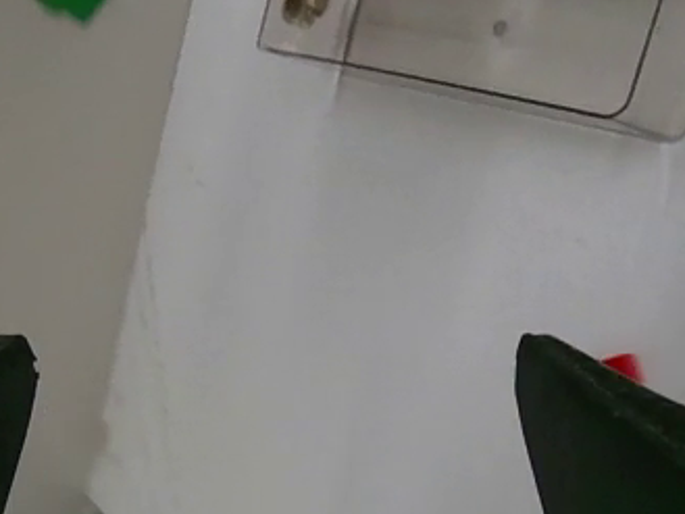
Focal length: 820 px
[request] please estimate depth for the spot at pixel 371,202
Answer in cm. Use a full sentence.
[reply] The spot at pixel 371,202 sits 48.4 cm from the camera.
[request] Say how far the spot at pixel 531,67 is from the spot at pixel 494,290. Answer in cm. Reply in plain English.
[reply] Straight-line distance, the spot at pixel 531,67 to the spot at pixel 494,290: 11.3 cm.
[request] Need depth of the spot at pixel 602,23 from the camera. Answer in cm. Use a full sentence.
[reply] The distance between the lens and the spot at pixel 602,23 is 38.9 cm.
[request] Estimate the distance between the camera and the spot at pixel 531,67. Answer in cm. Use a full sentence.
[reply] The spot at pixel 531,67 has a depth from the camera of 41.4 cm.
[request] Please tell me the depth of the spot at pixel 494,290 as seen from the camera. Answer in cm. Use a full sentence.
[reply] In this image, the depth of the spot at pixel 494,290 is roughly 42.0 cm.
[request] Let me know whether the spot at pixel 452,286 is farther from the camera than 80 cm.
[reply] No
